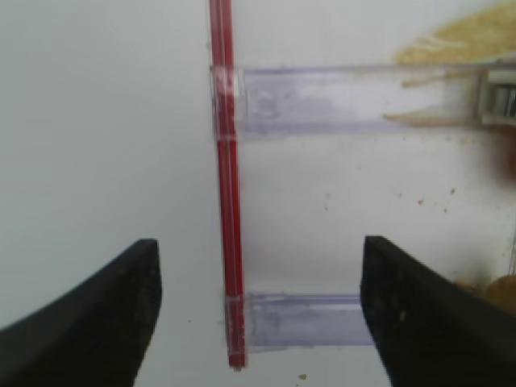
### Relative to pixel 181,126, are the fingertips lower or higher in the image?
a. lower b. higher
a.

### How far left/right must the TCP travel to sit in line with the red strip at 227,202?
left: 1.8 centimetres

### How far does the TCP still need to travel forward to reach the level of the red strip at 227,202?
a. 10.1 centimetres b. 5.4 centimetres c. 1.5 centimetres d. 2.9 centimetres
a.

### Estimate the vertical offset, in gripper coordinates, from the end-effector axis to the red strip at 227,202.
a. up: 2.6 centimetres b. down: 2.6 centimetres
b.

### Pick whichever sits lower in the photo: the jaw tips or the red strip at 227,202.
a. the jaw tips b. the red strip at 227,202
a.

